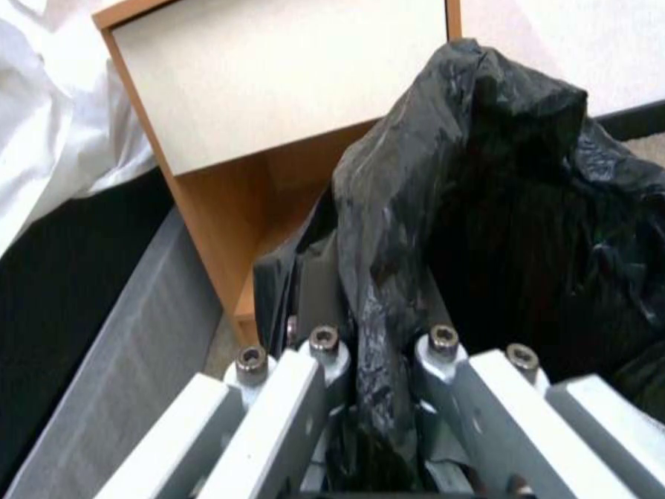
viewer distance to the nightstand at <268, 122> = 44 cm.
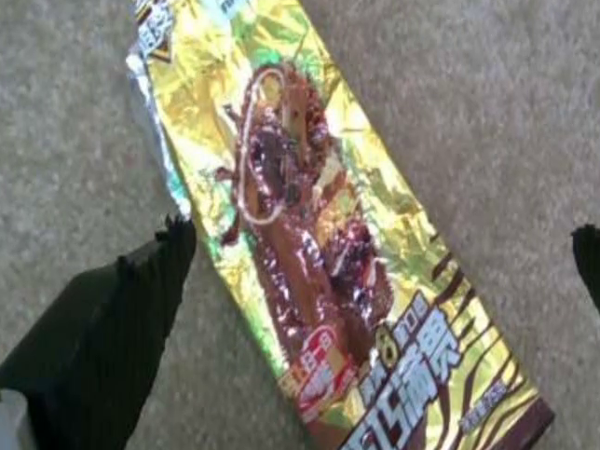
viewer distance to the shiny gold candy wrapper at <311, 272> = 17 cm.
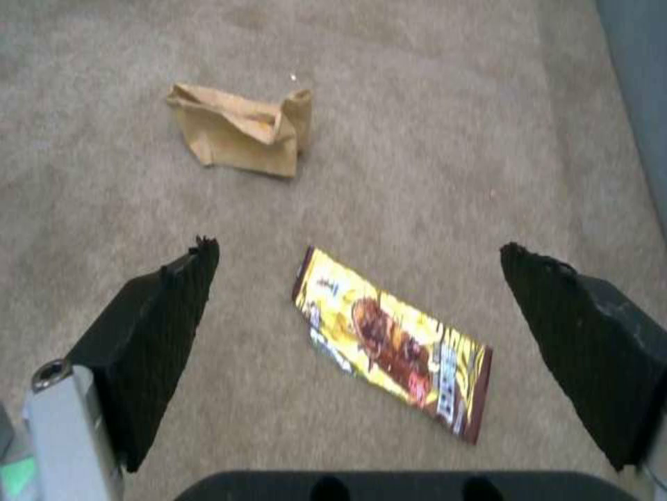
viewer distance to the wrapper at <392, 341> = 35 cm.
